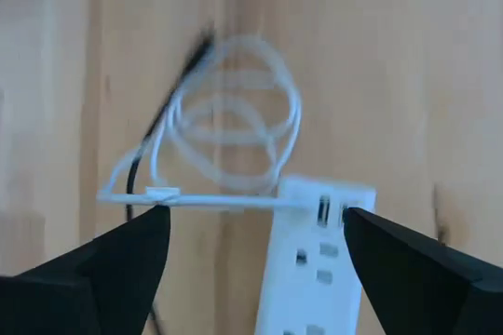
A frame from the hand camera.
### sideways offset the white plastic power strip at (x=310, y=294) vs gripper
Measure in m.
0.029 metres to the right

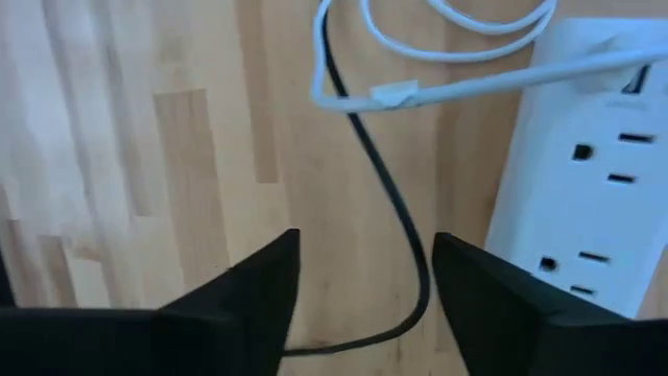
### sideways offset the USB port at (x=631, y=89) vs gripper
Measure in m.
0.079 metres to the right

